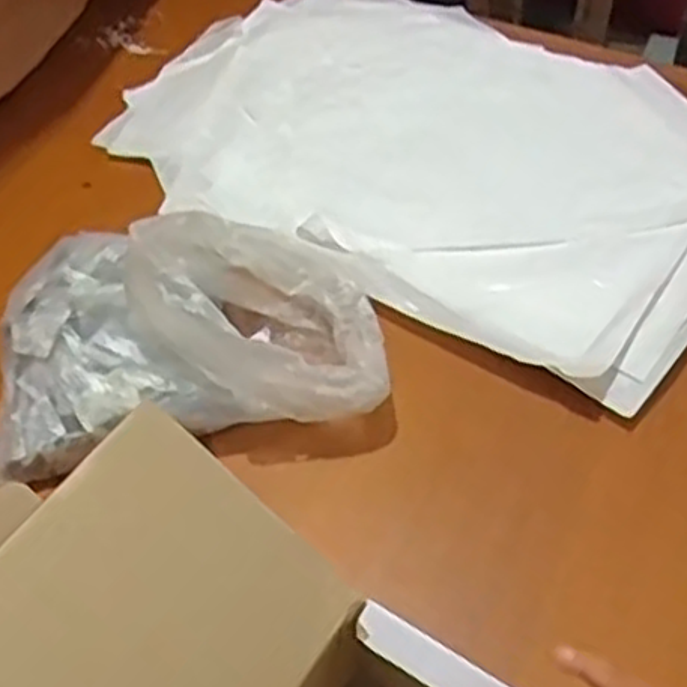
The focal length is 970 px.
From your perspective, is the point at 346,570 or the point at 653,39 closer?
the point at 346,570

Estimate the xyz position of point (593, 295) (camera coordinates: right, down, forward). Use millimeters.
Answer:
(178, -34, 688)

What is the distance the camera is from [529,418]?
654 millimetres

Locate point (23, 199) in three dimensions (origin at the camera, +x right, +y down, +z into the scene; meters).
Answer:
(-0.272, -0.122, 0.840)

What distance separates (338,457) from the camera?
2.151 feet

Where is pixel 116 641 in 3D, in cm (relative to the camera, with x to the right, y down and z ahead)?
(-10.4, 13.6, 44.6)

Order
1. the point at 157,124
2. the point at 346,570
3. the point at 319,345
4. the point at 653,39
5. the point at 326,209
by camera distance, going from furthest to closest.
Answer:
the point at 653,39 → the point at 157,124 → the point at 326,209 → the point at 319,345 → the point at 346,570

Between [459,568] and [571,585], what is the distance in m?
0.07

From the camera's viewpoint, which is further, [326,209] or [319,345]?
[326,209]

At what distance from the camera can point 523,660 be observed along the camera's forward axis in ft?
1.94

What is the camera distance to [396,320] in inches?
27.64

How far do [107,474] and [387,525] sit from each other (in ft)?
0.81

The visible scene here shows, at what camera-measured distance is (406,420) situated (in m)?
0.66

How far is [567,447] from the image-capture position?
64.4cm

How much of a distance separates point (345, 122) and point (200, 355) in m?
0.31

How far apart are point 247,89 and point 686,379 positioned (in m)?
0.44

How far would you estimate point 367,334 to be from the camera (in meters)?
0.66

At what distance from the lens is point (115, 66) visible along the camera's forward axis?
94.3 centimetres

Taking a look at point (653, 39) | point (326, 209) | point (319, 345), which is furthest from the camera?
point (653, 39)

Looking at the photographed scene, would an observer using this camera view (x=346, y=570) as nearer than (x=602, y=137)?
Yes

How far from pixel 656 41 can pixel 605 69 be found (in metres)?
1.04

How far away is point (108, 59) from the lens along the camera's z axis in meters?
0.95

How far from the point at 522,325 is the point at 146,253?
0.854 ft
